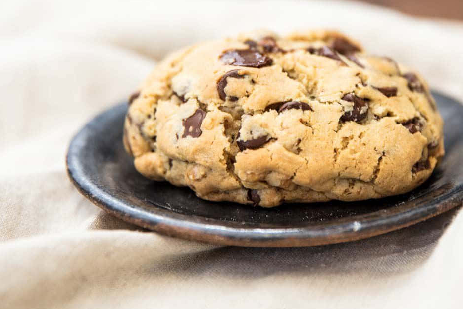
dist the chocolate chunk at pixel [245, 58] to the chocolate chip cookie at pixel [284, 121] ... 2.4 cm
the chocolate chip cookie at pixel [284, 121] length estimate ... 8.6 cm
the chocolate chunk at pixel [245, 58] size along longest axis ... 1.5 cm
